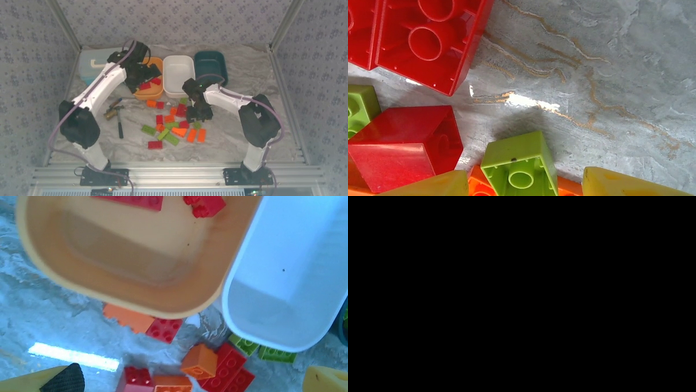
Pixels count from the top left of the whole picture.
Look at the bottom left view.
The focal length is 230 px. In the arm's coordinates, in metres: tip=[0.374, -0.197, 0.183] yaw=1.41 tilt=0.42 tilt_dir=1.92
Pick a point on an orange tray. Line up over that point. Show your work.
Orange tray: at (34, 242)
Spot straight below the gripper: (145, 309)
Gap right in the picture ≈ -0.072 m
Gap up in the picture ≈ 0.055 m
Picture right, in the arm's axes = (cos(yaw), sin(yaw)) = (cos(1.41), sin(1.41)) = (0.160, 0.987)
Picture up, in the arm's axes = (-sin(yaw), cos(yaw)) = (-0.987, 0.160)
Move = gap right * picture right + gap up * picture up = -0.072 * (0.160, 0.987) + 0.055 * (-0.987, 0.160) = (-0.066, -0.062) m
Target = tip + move = (0.374, -0.197) + (-0.066, -0.062) = (0.308, -0.259) m
Distance to move = sqrt((-0.066)^2 + (-0.062)^2) = 0.091 m
Lined up already (within 0.02 m)? 0.091 >= 0.02, so no
